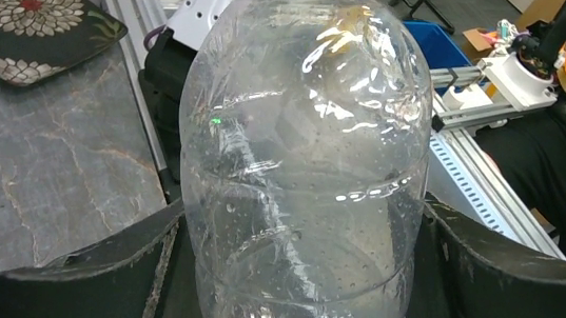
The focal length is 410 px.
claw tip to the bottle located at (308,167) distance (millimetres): 75
